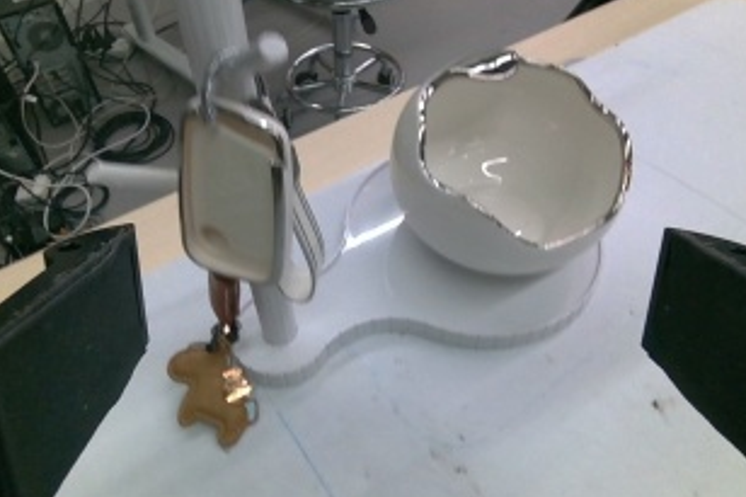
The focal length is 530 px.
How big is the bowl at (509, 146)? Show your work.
Physical size ~ 13.1 cm
Edge pixels: (395, 130), (623, 202)
Size in the image = sqrt((623 - 395)**2 + (202 - 130)**2) = 239 px
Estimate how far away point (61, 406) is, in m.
0.067
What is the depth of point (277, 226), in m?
0.191
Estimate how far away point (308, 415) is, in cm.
28.4
